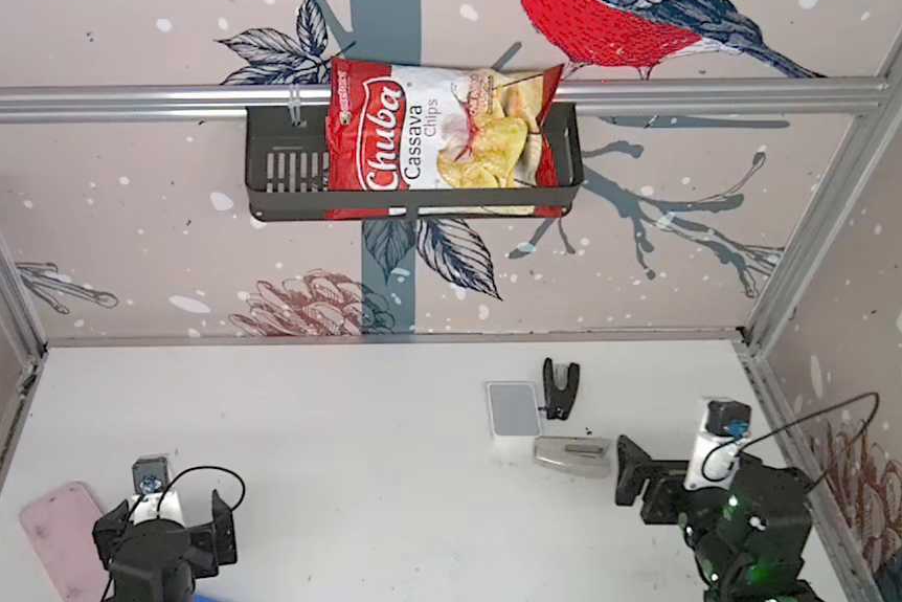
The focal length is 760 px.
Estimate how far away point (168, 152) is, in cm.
103.1
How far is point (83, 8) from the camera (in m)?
0.887
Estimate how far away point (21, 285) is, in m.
1.190
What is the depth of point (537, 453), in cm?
108.1
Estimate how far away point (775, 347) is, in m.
1.251
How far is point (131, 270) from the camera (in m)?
1.170
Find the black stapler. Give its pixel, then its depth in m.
(558, 399), 1.131 m
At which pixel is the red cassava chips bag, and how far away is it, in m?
(393, 126), 0.892 m
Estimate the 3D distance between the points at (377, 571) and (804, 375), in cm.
73.9
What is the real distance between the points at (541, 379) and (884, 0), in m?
0.615
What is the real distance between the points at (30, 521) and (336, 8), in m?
0.744
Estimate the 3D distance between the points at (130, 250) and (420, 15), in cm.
53.4
